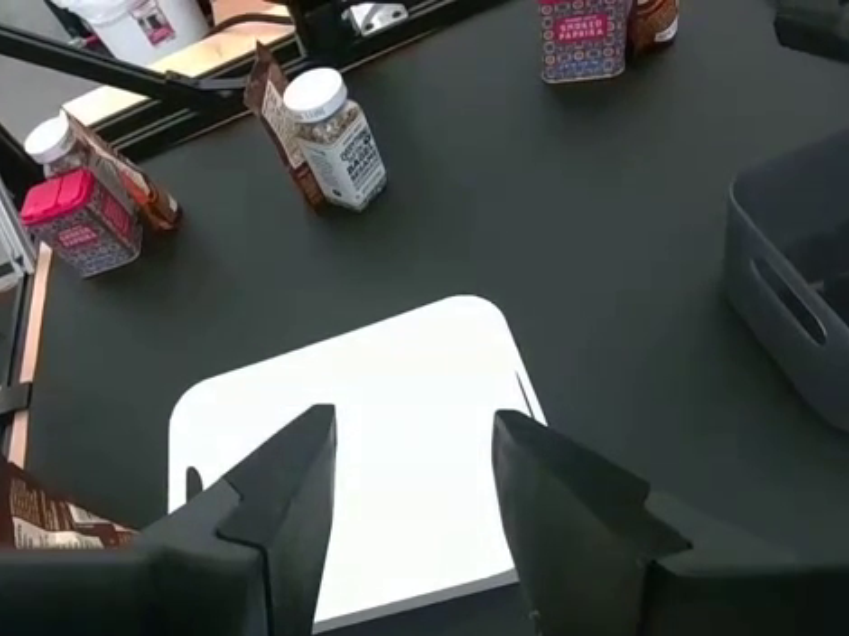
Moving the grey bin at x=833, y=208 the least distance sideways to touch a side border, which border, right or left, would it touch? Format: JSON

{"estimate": "right"}

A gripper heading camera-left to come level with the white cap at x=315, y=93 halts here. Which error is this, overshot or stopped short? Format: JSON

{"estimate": "stopped short"}

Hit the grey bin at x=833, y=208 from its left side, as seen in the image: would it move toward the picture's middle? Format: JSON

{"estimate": "no"}

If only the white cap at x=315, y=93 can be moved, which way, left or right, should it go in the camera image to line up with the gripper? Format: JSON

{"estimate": "right"}

